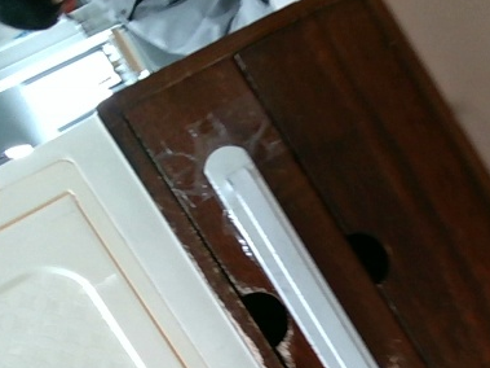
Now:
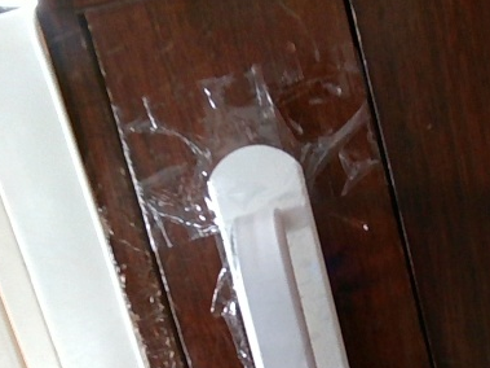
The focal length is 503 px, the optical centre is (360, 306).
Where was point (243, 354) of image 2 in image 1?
[246, 249]
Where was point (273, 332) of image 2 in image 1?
[260, 213]
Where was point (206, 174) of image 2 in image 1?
[202, 168]
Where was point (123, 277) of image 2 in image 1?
[174, 228]
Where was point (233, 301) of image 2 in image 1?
[231, 223]
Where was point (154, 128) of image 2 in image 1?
[170, 154]
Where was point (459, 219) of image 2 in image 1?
[328, 154]
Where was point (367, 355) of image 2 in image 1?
[307, 231]
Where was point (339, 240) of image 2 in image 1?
[275, 180]
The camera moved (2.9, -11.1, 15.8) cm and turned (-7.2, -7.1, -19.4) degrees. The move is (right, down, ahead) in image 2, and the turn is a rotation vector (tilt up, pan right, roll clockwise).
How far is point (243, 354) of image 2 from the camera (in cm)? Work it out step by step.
Match in image 1: (246, 249)
Lens distortion: small
With the camera's turn undone = (246, 249) rotated by (7.2, 7.1, 19.4) degrees = (343, 162)
Parallax in y = 162 − 354 = -192 px
Pixels from centre = 162 − 306 = -144 px
Depth = (focal length × move down − pixels from centre × move ahead) ÷ parallax = (503 × (-11.1) − (-144) × 15.8) ÷ (-192) = (-5583.3 − (-2275.2)) ÷ (-192) = -3308.1 ÷ (-192) = 17.2 cm
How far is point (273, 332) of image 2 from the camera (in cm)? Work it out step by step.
Match in image 1: (260, 213)
Lens distortion: small
With the camera's turn undone = (260, 213) rotated by (7.2, 7.1, 19.4) degrees = (368, 130)
Parallax in y = 130 − 332 = -202 px
Pixels from centre = 130 − 306 = -176 px
Depth = (focal length × move down − pixels from centre × move ahead) ÷ parallax = (503 × (-11.1) − (-176) × 15.8) ÷ (-202) = (-5583.3 − (-2780.8)) ÷ (-202) = -2802.5 ÷ (-202) = 13.9 cm
